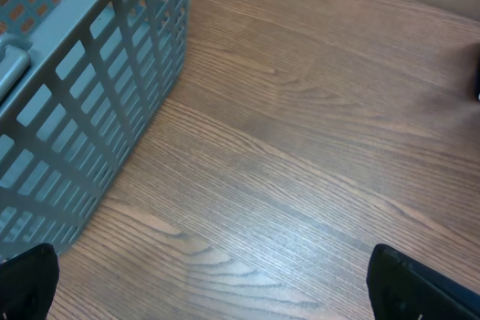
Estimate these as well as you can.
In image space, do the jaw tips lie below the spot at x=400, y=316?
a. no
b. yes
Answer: a
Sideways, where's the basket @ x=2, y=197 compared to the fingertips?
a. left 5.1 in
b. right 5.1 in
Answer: a
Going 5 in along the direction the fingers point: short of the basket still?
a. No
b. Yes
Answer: a
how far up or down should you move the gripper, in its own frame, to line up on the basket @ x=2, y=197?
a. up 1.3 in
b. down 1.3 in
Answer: b
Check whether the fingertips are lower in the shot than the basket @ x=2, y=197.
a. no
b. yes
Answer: b
